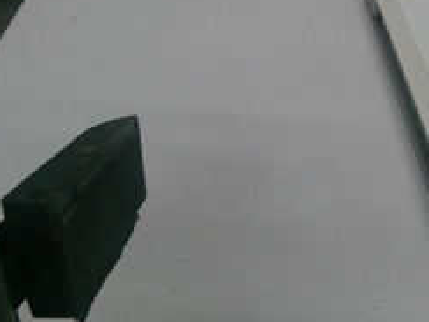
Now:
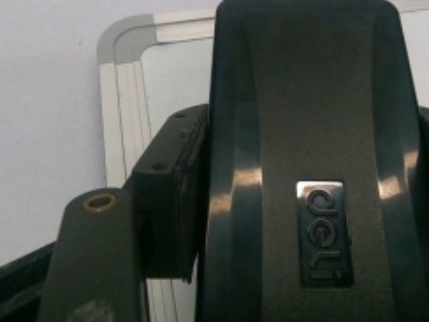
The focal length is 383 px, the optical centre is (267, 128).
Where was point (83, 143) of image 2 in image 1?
[361, 30]
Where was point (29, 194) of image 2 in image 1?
[337, 44]
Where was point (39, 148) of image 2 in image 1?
[337, 26]
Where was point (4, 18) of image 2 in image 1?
out of view
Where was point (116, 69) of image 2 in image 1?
out of view
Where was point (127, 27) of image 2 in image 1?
out of view
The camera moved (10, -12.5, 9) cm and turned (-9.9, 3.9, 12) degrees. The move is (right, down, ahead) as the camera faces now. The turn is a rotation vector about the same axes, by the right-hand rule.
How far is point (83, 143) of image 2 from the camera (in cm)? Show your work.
Match in image 1: (361, 30)
Lens distortion: small
With the camera's turn undone = (361, 30) rotated by (9.9, -3.9, -12) degrees = (309, -58)
Parallax in x = 309 - 83 = 226 px
Pixels from centre = 309 - 267 = 42 px
Depth = (focal length * move right - pixels from centre * move ahead) / parallax = (383 * 10 - 42 * 9) / 226 = (3830 - 378) / 226 = 3452 / 226 = 15.3 cm
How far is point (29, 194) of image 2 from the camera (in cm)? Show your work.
Match in image 1: (337, 44)
Lens distortion: small
With the camera's turn undone = (337, 44) rotated by (9.9, -3.9, -12) degrees = (287, -38)
Parallax in x = 287 - 29 = 258 px
Pixels from centre = 287 - 267 = 20 px
Depth = (focal length * move right - pixels from centre * move ahead) / parallax = (383 * 10 - 20 * 9) / 258 = (3830 - 180) / 258 = 3650 / 258 = 14.1 cm
